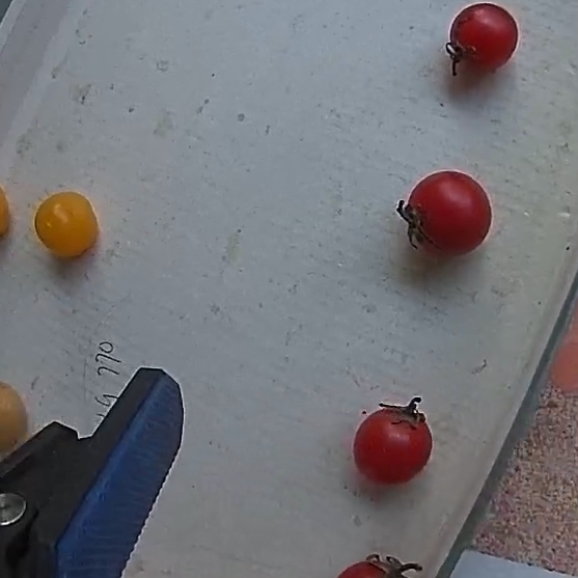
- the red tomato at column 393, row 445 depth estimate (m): 0.16
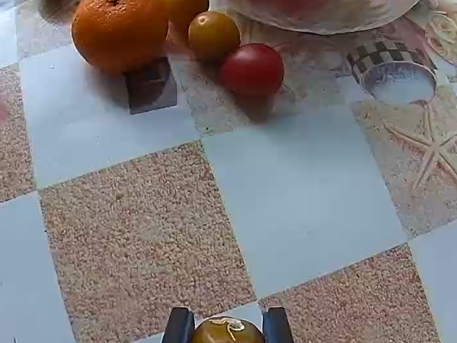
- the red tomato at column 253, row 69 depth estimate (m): 0.14
